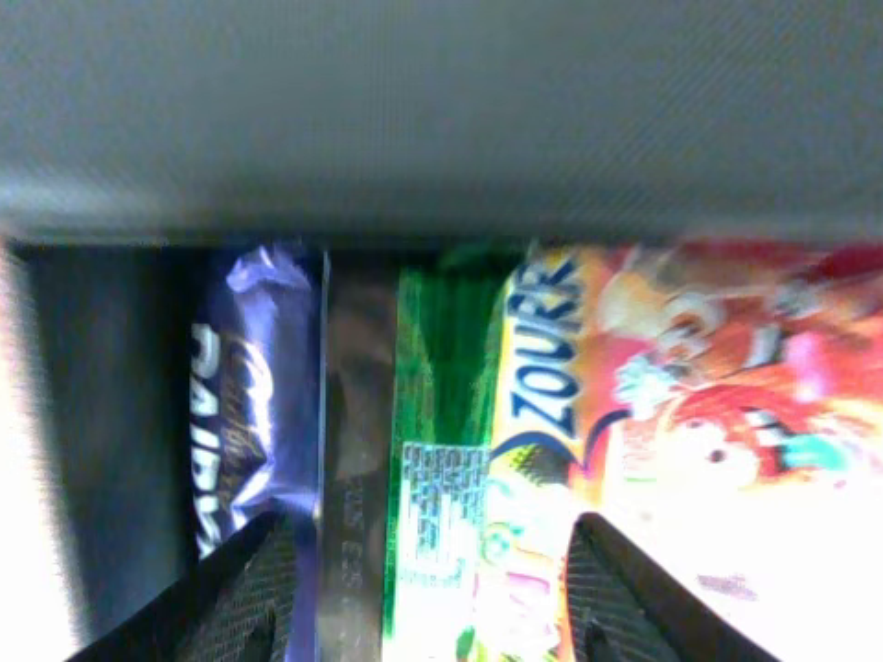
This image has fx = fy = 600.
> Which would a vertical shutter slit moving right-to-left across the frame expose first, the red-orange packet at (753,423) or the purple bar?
The red-orange packet.
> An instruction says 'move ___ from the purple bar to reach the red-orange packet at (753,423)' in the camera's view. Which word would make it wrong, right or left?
Left.
